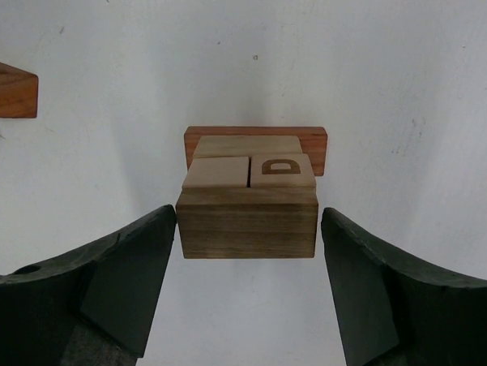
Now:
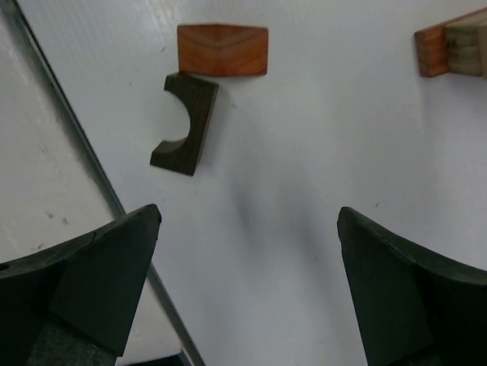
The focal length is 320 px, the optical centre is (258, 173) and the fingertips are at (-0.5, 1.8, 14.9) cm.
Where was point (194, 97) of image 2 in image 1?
out of view
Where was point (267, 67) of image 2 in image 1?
[37, 111]
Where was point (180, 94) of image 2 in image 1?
out of view
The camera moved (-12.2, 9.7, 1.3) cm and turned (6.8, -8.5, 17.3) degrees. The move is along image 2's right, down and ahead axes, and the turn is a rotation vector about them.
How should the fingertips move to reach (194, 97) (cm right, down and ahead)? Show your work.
Same point in image 1: out of view, so can't triangulate
Depth ≈ 19.4 cm
Right of the camera = (x - centre x) × depth / focal length = (194 - 258) × 19.4 / 320 = -3.9 cm
Down from the camera = (y - centre y) × depth / focal length = (97 - 173) × 19.4 / 320 = -4.6 cm
From the fingertips = (right, down, depth) - fingertips = (-3.9, -4.6, 19.4) - (-0.5, 1.8, 14.9) = (-3.4, -6.4, 4.5) cm
Would closing now pinch that exact spot? no
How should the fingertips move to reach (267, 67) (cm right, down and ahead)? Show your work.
Same point in image 1: (37, 111)
Lens distortion: small
Corrected for the turn = (37, 111) rotated by (-6.8, 8.5, -17.3) degrees = (99, 208)
Shift in x = 99 - 267 = -168 px
Pixels from centre = 99 - 258 = -159 px
Depth = (focal length × move right - pixels from centre × move ahead) / shift = (320 × (-12.2) - (-159) × 1.3) / (-168) = (-3904 - (-206.7)) / (-168) = -3697.3 / (-168) = 22.0 cm
Right of the camera = (x - centre x) × depth / focal length = (267 - 258) × 22.0 / 320 = 0.6 cm
Down from the camera = (y - centre y) × depth / focal length = (67 - 173) × 22.0 / 320 = -7.3 cm
From the fingertips = (right, down, depth) - fingertips = (0.6, -7.3, 22.0) - (-0.5, 1.8, 14.9) = (1.1, -9.1, 7.1) cm
Would closing now pinch that exact spot? no
